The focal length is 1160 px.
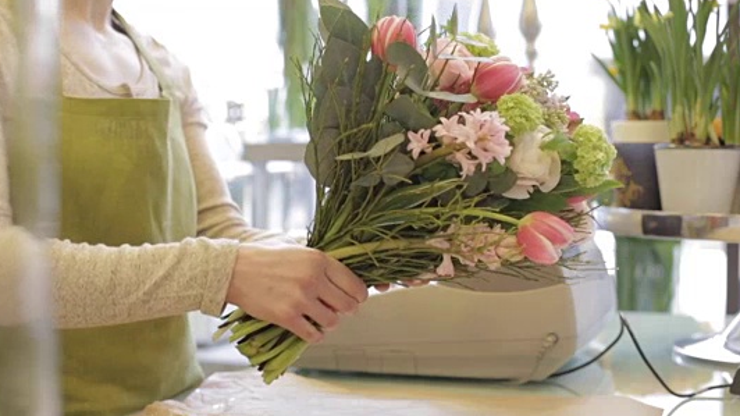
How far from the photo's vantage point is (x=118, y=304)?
1045mm

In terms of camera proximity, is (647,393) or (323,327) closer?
(323,327)

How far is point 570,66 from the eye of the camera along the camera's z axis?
2.08 metres

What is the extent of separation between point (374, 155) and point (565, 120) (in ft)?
0.57

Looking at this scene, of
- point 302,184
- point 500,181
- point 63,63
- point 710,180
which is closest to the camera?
point 500,181

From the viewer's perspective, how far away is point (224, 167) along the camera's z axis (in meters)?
2.20

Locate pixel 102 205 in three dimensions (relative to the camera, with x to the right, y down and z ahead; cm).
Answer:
(-26, 0, 114)

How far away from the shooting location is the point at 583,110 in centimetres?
192

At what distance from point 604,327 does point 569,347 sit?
246 millimetres

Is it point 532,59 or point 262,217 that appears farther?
point 262,217

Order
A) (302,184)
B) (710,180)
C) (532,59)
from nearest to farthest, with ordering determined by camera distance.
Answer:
1. (710,180)
2. (532,59)
3. (302,184)

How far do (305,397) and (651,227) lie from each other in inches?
19.1

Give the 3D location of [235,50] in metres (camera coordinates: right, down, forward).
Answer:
(-0.27, -0.31, 2.30)

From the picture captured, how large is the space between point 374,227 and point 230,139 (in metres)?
1.34

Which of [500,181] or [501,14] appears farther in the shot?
[501,14]

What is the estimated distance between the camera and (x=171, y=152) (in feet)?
4.18

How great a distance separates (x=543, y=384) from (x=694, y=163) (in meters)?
0.33

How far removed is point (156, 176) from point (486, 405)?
1.35 ft

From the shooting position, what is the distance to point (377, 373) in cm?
135

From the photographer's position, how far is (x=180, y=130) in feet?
4.36

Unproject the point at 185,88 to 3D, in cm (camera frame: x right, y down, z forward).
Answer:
(-22, -15, 141)

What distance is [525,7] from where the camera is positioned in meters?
1.96

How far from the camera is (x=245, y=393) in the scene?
3.94 ft
